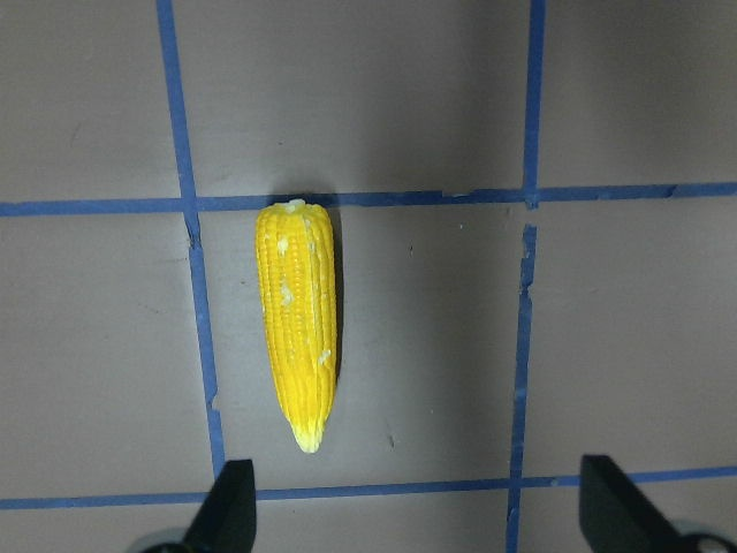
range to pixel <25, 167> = 14 inches
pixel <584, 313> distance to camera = 16 inches
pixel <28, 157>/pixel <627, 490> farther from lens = pixel <28, 157>
